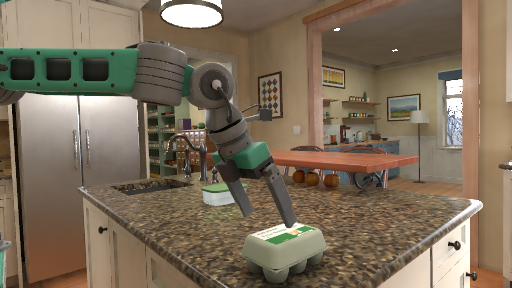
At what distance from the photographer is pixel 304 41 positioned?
3.71 metres

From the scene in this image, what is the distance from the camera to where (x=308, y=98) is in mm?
3677

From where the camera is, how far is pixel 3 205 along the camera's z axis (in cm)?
223.9

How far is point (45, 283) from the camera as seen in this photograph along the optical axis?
93.17 inches

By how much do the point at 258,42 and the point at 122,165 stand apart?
2.73 metres

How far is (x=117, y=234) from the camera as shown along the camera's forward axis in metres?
1.13

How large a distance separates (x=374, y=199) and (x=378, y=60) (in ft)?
20.74

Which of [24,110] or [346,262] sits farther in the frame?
[24,110]

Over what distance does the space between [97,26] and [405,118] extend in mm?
6427

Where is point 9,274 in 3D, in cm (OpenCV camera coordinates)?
(-193.1, 102.2, 226.7)

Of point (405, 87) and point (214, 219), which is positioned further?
point (405, 87)

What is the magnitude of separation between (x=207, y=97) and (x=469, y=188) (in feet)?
9.04

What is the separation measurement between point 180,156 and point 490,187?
16.064 ft

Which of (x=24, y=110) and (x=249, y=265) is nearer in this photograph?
(x=249, y=265)

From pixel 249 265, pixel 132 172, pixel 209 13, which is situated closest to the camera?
pixel 249 265

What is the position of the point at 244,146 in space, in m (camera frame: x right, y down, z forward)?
(-0.019, 0.004, 0.487)

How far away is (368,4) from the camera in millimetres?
3028

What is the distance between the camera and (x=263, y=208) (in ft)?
3.39

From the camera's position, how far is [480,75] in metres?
2.36

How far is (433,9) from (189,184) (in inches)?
159.22

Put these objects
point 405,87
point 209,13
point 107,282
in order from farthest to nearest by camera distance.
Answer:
point 405,87 → point 209,13 → point 107,282

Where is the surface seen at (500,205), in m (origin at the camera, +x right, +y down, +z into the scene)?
(1.943, 0.489, 2.299)

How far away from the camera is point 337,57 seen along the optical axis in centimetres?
604.5
